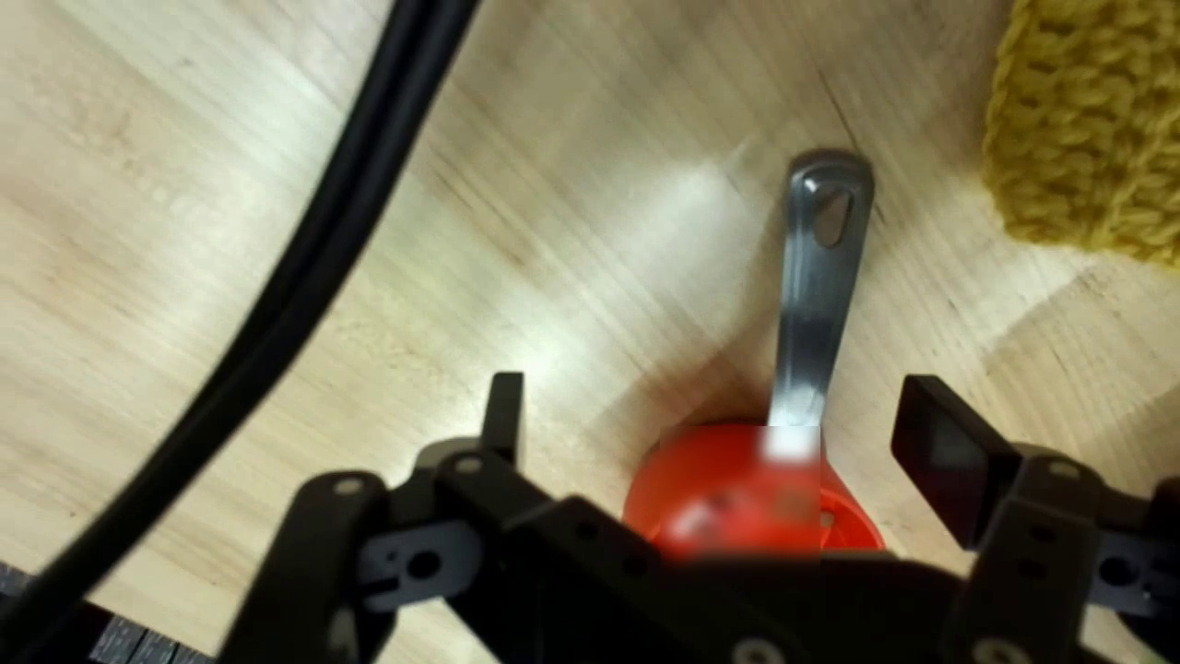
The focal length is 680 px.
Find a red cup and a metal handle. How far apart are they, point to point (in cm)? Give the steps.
Red cup: at (719, 501), depth ≈ 17.4 cm
Metal handle: at (830, 190), depth ≈ 15.8 cm
Offset across the image ≈ 8.0 cm
Depth offset = 17.4 - 15.8 = 1.6 cm
Total distance = √(offset across the image² + depth offset²) = √(8.0² + 1.6²) = 8.2 cm
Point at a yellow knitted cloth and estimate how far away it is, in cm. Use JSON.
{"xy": [1083, 109], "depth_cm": 12.2}
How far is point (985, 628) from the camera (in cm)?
7.3
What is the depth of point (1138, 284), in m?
0.18
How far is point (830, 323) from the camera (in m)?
0.18
